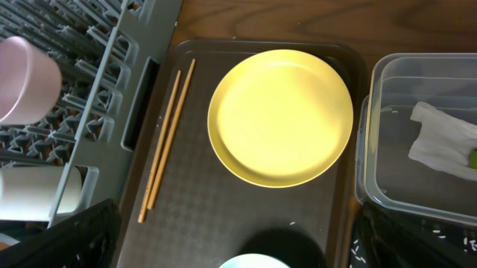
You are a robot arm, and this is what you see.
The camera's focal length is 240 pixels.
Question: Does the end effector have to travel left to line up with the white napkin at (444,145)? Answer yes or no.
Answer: no

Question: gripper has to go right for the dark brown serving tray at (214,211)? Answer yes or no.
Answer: no

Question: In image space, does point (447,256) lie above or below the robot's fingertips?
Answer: below

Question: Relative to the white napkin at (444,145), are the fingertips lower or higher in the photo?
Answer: lower

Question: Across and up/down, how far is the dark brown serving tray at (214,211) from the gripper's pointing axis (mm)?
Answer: 31 mm to the left, then 159 mm down

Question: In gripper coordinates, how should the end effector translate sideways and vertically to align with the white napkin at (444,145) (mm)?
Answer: 216 mm to the right, then 45 mm down

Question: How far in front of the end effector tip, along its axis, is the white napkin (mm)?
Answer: 152 mm

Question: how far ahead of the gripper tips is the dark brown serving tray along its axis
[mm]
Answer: 178 mm

